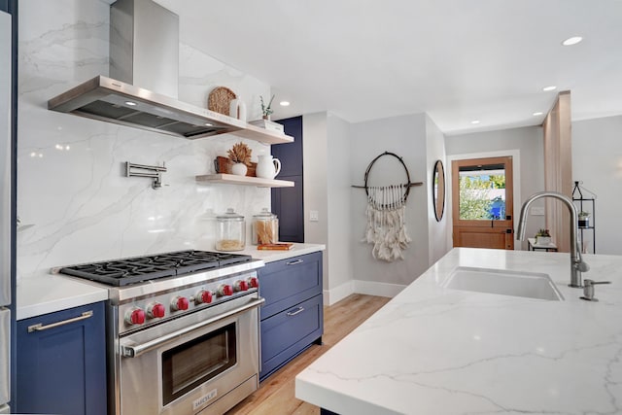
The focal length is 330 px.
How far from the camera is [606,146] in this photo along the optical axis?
4.92 m

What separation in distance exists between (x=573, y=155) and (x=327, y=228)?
410cm

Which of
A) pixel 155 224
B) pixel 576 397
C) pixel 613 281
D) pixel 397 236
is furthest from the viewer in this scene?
pixel 397 236

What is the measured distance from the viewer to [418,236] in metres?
4.48

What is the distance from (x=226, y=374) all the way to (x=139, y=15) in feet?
7.05

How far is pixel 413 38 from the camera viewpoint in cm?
247

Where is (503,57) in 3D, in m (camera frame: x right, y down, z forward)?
(1.65, -1.28, 2.82)

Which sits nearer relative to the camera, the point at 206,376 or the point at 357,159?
the point at 206,376

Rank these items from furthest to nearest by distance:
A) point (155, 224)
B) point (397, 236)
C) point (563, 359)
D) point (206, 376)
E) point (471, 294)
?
point (397, 236), point (155, 224), point (206, 376), point (471, 294), point (563, 359)

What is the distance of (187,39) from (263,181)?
3.89 feet

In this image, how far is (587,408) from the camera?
0.54 meters

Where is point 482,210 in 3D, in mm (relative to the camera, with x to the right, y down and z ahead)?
(2991, 51, 5766)

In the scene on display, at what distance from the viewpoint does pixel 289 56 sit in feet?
9.03

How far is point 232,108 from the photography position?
2520 millimetres

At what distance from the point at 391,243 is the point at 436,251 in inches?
34.0

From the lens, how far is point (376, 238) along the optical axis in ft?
15.3

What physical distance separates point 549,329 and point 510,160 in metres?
5.41

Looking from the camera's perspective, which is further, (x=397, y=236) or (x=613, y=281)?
(x=397, y=236)

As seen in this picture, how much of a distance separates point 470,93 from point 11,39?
3.94 metres

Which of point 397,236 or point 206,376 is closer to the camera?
point 206,376

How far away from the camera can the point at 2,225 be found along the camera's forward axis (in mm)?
999

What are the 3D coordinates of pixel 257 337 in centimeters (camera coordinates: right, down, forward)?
(-35, 85, 215)

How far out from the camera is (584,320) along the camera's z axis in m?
0.97
